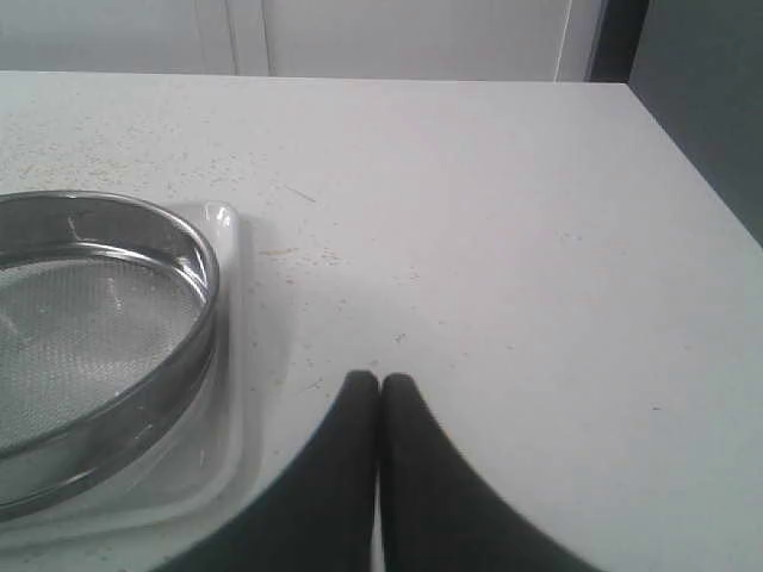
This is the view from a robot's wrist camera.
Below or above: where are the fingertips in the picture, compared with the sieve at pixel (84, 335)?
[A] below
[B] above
[A]
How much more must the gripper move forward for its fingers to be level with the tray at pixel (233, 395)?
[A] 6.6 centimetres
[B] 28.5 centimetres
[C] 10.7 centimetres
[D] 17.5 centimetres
[D]
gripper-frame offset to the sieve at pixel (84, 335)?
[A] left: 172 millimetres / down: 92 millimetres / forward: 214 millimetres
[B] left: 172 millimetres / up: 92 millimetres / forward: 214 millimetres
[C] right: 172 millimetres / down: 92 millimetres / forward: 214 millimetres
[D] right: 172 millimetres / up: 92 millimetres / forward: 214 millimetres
[A]
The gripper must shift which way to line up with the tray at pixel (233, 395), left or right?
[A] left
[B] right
[A]
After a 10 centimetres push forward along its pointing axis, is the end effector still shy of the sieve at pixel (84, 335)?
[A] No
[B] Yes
[B]
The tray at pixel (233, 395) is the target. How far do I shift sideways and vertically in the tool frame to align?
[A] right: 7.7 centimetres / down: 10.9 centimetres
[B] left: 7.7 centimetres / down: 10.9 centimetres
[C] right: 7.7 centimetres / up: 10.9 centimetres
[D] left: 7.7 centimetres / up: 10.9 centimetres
[B]
